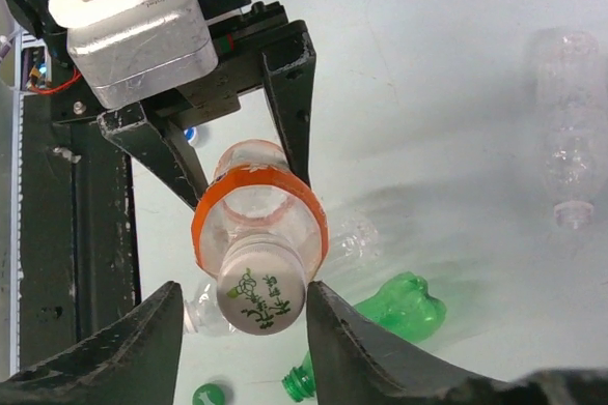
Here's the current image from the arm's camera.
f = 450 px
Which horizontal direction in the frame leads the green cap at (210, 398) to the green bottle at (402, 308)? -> Right
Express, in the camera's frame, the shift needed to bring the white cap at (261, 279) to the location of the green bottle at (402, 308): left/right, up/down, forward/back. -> Right: 13.2 cm; down: 4.9 cm; forward: 24.6 cm
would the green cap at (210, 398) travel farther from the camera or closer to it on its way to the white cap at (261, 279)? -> Closer
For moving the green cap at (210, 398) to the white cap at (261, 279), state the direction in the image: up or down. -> Up
